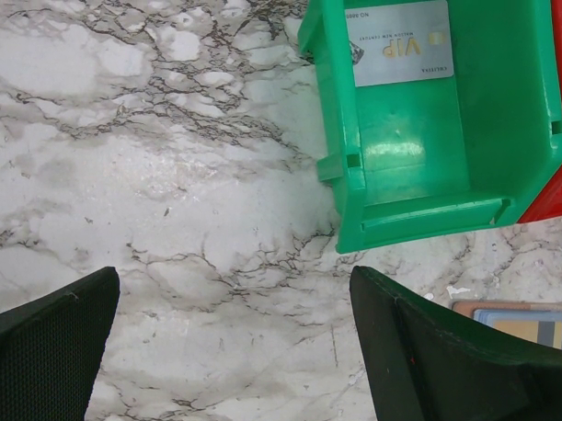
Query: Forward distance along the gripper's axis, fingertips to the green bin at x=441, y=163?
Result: ~5.3 inches.
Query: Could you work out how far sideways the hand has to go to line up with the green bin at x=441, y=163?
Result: Right by 5.6 inches.
